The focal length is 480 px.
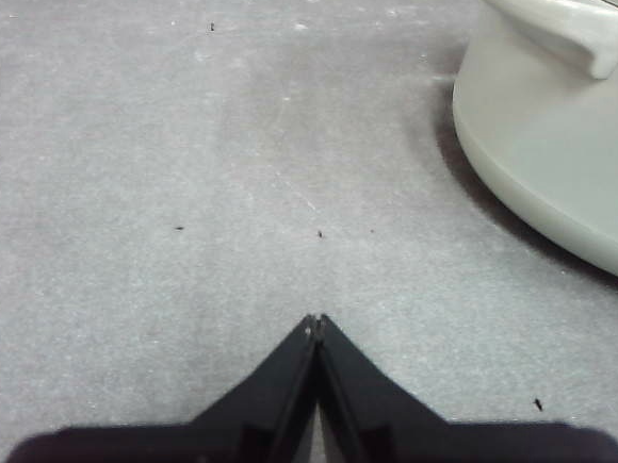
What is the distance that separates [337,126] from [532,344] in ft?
0.599

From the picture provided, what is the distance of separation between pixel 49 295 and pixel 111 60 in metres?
0.217

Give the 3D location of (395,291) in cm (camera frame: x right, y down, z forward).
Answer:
(4.1, 2.8, 23.0)

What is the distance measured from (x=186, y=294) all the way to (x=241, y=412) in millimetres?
145

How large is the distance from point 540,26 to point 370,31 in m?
0.286

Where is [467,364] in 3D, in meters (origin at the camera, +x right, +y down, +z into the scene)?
(0.067, 0.057, 0.205)

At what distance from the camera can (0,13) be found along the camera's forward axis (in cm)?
40.4

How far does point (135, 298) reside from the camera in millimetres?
216

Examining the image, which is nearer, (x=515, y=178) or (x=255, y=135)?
(x=515, y=178)

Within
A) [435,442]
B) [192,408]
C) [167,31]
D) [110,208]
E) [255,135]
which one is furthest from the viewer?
[167,31]

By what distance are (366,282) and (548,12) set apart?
0.132 metres

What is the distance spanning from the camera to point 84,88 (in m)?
0.332

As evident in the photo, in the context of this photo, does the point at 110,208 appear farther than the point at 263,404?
Yes

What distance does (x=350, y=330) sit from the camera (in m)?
0.212

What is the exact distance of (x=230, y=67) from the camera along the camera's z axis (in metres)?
0.369

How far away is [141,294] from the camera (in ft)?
0.714

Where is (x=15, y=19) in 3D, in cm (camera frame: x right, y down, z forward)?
(-23.8, -17.2, 39.6)

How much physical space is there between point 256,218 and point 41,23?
28.2cm

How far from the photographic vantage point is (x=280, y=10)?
455 mm

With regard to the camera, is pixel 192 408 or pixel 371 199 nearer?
pixel 192 408

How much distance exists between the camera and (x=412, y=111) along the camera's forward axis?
1.135ft

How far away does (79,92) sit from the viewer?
328mm

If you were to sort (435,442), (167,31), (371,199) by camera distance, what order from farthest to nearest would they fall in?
1. (167,31)
2. (371,199)
3. (435,442)
